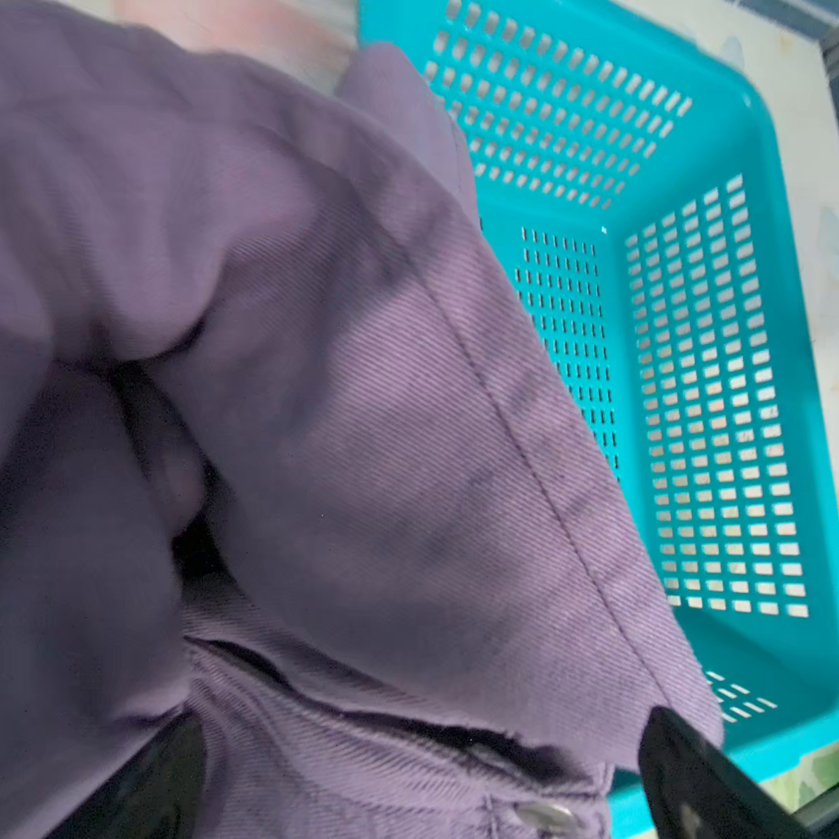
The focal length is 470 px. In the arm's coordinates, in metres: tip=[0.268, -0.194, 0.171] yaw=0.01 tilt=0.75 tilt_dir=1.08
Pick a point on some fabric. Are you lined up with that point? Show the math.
Fabric: at (138, 281)
Going straight down, the gripper lands at: (362, 680)
Gap right in the image ~ -0.060 m
Gap up in the image ~ 0.095 m
Image right, in the arm's axes = (cos(yaw), sin(yaw)) = (cos(0.01), sin(0.01)) = (1.000, 0.010)
Image up, in the arm's axes = (-sin(yaw), cos(yaw)) = (-0.010, 1.000)
Move = gap right * image right + gap up * image up = -0.060 * (1.000, 0.010) + 0.095 * (-0.010, 1.000) = (-0.061, 0.094) m
Goal = tip + move = (0.268, -0.194) + (-0.061, 0.094) = (0.207, -0.100) m
Length of the move = sqrt((-0.061)**2 + 0.094**2) = 0.112 m
Lined up (within 0.02 m)? 0.112 >= 0.02, so no
